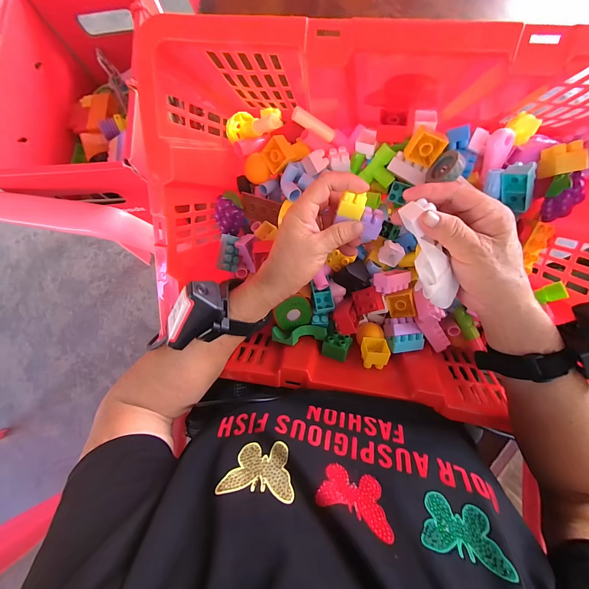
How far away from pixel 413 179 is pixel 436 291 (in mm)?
159

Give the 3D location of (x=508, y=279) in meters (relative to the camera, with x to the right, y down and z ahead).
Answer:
(0.170, -0.012, 0.227)

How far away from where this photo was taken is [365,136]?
0.347 metres

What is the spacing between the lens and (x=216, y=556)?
0.563 feet

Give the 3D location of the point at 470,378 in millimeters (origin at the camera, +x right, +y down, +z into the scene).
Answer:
(222, 106, 361)

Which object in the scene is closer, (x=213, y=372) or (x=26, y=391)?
(x=213, y=372)

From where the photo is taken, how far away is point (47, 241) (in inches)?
38.28

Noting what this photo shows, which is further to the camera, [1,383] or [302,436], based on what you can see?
[1,383]

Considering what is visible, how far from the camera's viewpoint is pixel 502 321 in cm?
25.1

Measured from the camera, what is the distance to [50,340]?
3.089 ft

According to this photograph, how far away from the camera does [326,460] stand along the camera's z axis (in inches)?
9.17

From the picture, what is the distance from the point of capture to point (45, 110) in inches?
19.78

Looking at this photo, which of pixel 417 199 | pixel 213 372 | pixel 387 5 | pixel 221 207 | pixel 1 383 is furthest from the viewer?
pixel 1 383

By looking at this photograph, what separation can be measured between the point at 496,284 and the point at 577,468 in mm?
182

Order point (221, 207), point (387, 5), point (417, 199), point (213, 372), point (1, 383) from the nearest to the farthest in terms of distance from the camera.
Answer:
point (417, 199) < point (213, 372) < point (221, 207) < point (387, 5) < point (1, 383)

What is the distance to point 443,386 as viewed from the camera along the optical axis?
33.8cm

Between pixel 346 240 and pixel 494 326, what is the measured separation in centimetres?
15.5

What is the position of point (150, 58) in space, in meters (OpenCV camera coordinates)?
(-0.122, -0.200, 0.243)

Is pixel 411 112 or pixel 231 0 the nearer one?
pixel 411 112

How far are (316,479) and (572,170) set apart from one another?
0.369m

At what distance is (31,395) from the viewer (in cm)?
91.6

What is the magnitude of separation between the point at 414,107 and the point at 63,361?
1.157 metres

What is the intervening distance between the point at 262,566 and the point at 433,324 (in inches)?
12.33
